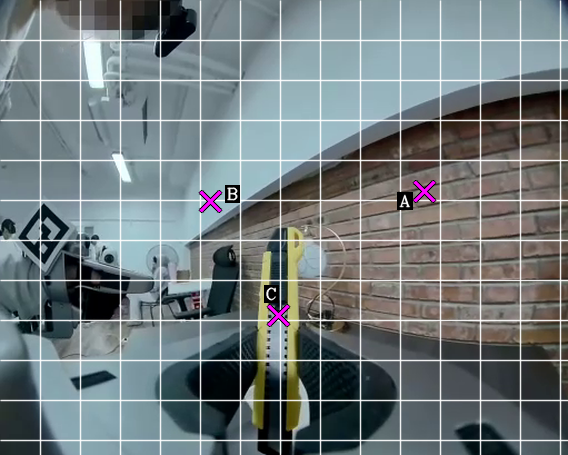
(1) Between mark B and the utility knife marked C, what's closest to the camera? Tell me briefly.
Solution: Should be the utility knife marked C.
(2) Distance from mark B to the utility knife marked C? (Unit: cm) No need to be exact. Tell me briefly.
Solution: ~194 centimeters
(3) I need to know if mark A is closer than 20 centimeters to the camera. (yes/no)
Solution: no
